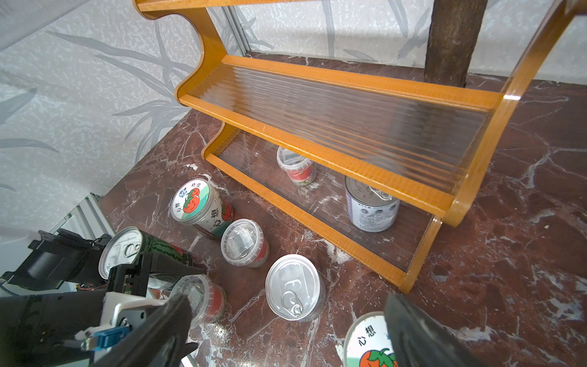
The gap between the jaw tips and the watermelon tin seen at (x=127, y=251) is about 0.334 m.
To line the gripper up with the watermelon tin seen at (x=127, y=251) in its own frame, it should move 0.247 m to the left and 0.138 m down.
